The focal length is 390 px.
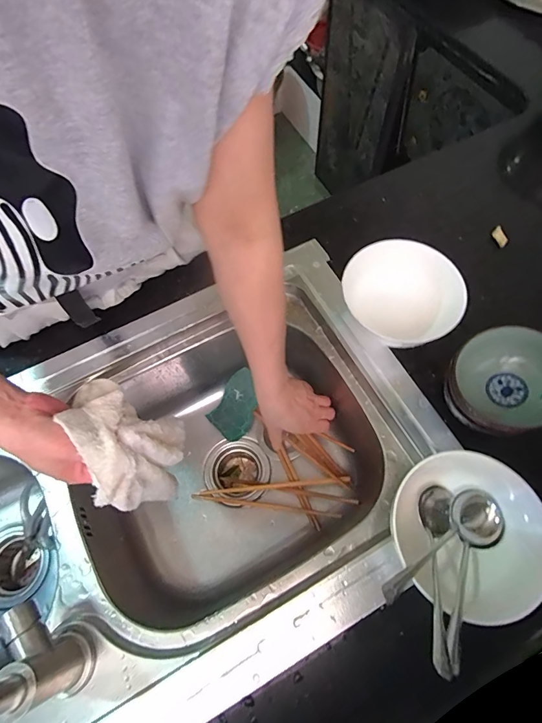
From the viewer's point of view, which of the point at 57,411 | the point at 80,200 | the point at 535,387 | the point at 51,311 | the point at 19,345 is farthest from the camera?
the point at 19,345

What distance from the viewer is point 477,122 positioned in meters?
0.875

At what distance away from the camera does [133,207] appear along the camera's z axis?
278 mm

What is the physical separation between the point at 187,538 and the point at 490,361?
1.585 ft

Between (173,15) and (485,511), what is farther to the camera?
(485,511)

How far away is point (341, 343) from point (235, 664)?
0.381 metres

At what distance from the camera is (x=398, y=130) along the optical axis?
1136mm

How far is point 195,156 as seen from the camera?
25.0 cm

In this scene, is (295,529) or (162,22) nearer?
(162,22)

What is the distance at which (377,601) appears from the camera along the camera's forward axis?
0.407 metres

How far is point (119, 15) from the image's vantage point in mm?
183

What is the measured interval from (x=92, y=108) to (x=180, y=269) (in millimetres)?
377

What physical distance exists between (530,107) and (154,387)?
0.845m

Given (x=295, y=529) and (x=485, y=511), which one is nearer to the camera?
(x=485, y=511)

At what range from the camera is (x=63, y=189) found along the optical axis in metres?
0.247

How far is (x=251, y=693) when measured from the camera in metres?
0.375

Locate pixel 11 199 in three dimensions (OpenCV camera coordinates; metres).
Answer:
(-0.151, -0.094, 0.225)

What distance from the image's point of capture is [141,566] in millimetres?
546

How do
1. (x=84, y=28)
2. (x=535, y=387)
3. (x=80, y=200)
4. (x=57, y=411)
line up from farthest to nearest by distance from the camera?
1. (x=535, y=387)
2. (x=57, y=411)
3. (x=80, y=200)
4. (x=84, y=28)

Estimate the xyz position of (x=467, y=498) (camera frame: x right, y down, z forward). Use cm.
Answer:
(21.4, 14.9, 42.0)

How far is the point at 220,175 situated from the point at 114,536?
507mm

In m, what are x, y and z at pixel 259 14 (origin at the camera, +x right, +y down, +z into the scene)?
(-0.006, -0.174, 0.194)

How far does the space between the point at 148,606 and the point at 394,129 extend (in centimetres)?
129.0
